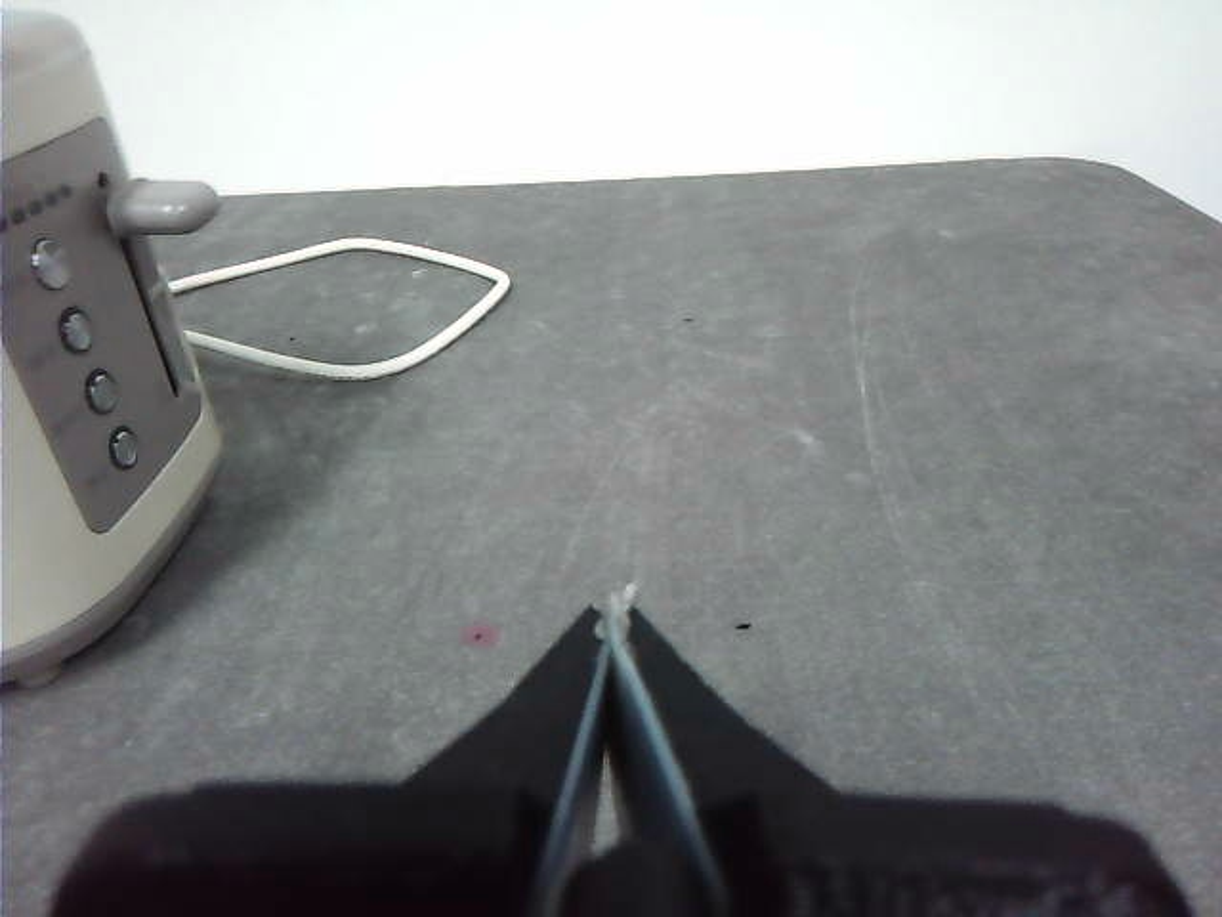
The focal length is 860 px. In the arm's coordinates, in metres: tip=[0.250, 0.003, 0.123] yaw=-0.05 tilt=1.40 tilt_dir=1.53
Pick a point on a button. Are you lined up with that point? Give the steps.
Button: at (48, 258)
Going straight down, the gripper lands: below the image
Error right in the image ≈ -0.164 m
Error up in the image ≈ 0.138 m
Image right, in the arm's axes = (cos(yaw), sin(yaw)) = (cos(-0.05), sin(-0.05)) = (0.999, -0.050)
Image up, in the arm's axes = (-sin(yaw), cos(yaw)) = (0.050, 0.999)
Move = error right × image right + error up × image up = -0.164 × (0.999, -0.050) + 0.138 × (0.050, 0.999) = (-0.157, 0.146) m
Target = tip + move = (0.250, 0.003) + (-0.157, 0.146) = (0.093, 0.149) m
Distance to move = √((-0.157)² + 0.146²) = 0.214 m
Lined up (within 0.02 m)? 0.214 ≥ 0.02, so no
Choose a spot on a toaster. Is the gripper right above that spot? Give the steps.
Toaster: at (111, 440)
Going straight down, the gripper lands: below the image
Error right in the image ≈ -0.164 m
Error up in the image ≈ 0.135 m
Image right, in the arm's axes = (cos(yaw), sin(yaw)) = (cos(-0.05), sin(-0.05)) = (0.999, -0.050)
Image up, in the arm's axes = (-sin(yaw), cos(yaw)) = (0.050, 0.999)
Move = error right × image right + error up × image up = -0.164 × (0.999, -0.050) + 0.135 × (0.050, 0.999) = (-0.157, 0.143) m
Target = tip + move = (0.250, 0.003) + (-0.157, 0.143) = (0.093, 0.146) m
Distance to move = √((-0.157)² + 0.143²) = 0.212 m
Lined up (within 0.02 m)? 0.212 ≥ 0.02, so no
